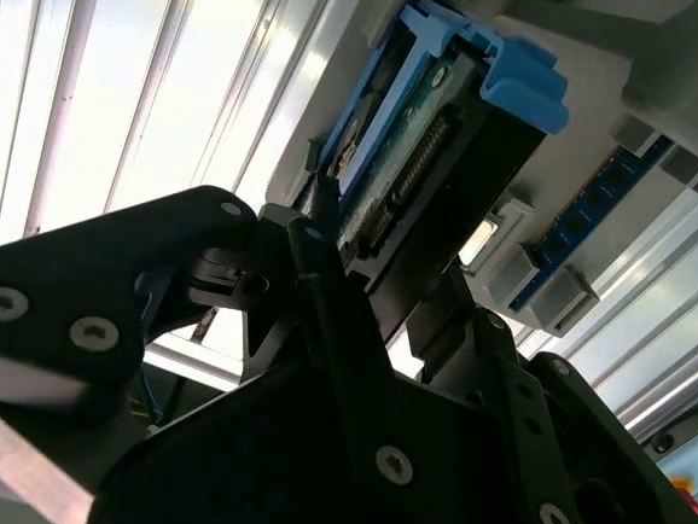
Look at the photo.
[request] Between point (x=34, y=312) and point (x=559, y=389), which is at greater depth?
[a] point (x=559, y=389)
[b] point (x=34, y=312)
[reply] a
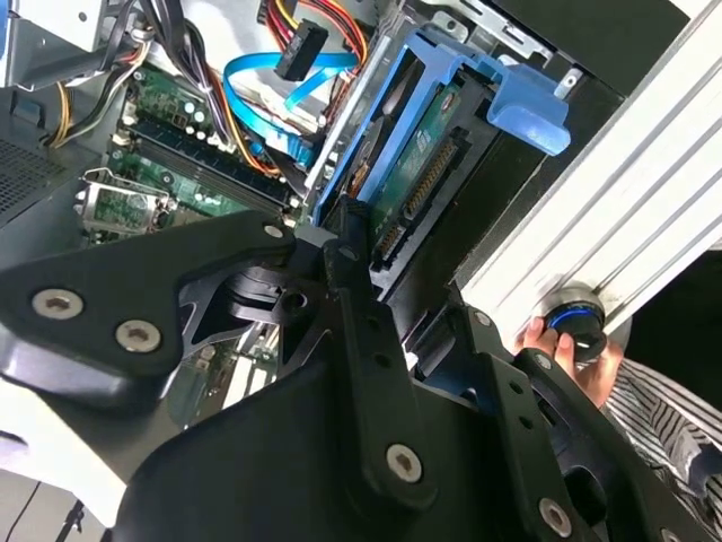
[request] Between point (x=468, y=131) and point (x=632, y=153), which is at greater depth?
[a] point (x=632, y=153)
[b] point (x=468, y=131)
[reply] a
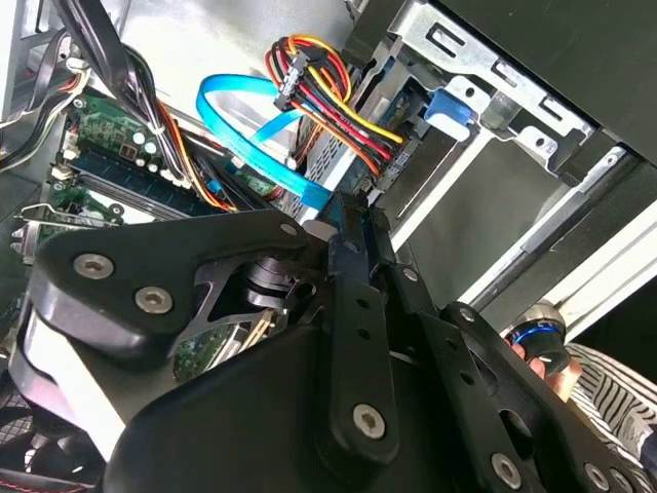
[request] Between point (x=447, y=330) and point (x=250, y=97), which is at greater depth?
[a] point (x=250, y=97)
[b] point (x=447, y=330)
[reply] a
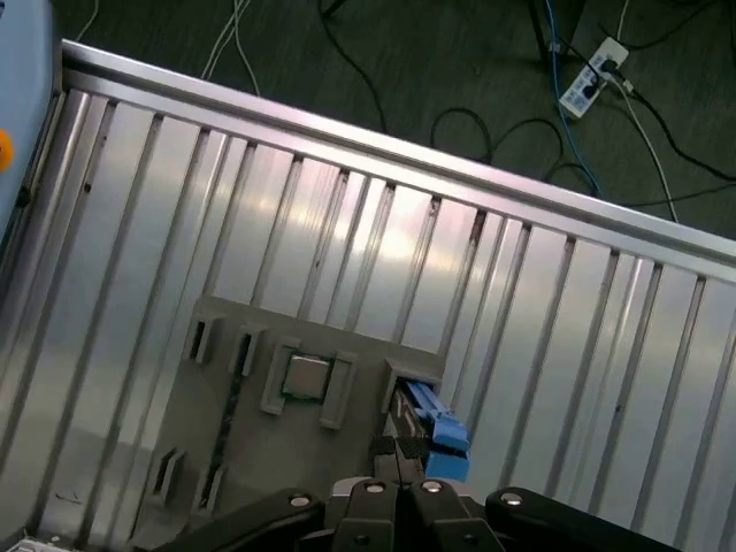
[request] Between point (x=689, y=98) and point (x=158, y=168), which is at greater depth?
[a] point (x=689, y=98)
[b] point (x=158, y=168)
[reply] a
